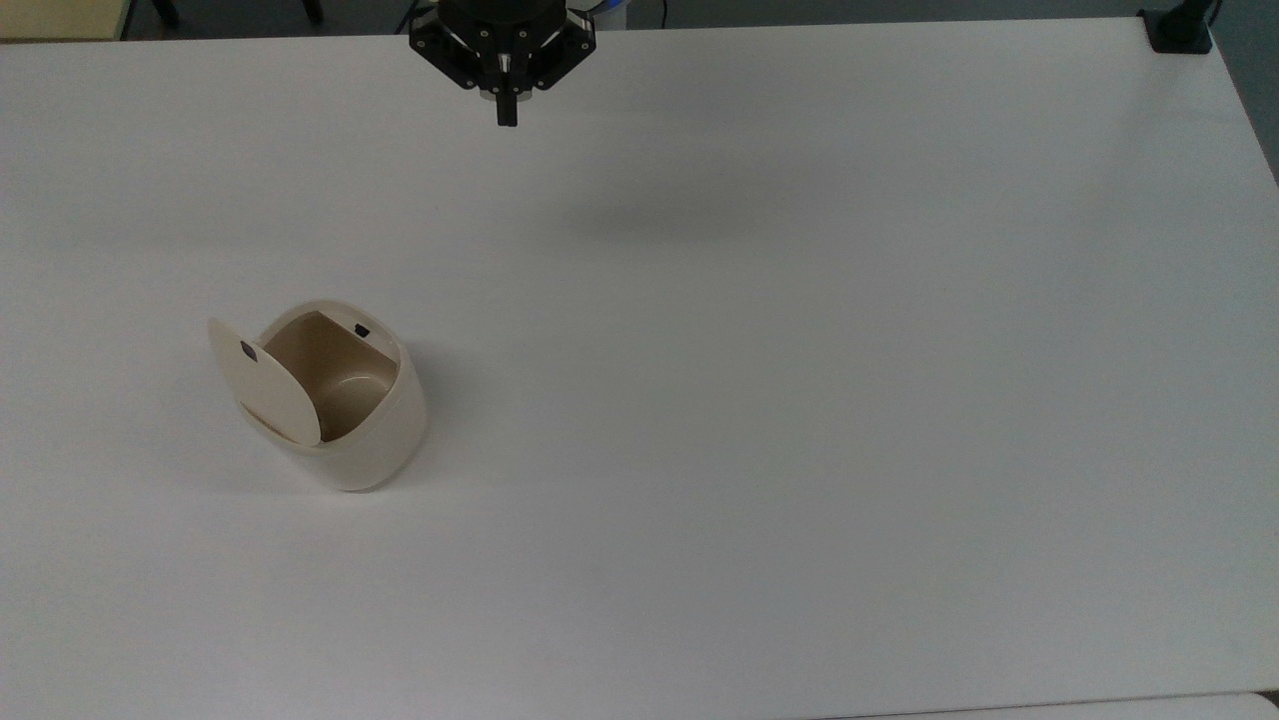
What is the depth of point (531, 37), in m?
0.593
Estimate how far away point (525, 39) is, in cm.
59.3
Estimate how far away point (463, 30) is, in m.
0.593
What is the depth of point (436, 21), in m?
0.593
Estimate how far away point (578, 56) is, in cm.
62.1
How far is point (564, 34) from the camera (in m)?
0.612
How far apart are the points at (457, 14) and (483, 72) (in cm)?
4.9
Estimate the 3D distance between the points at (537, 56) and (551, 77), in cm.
2.2
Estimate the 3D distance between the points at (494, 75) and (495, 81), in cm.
0.6
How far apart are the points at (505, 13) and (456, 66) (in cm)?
8.4
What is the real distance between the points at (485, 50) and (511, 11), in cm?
5.9
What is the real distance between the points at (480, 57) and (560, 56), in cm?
5.5
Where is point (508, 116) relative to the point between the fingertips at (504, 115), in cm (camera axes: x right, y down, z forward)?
0.5, 0.5, -1.5
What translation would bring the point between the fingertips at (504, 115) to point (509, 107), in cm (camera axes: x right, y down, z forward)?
0.7, 0.1, -2.4
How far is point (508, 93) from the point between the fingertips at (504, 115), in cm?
3.7
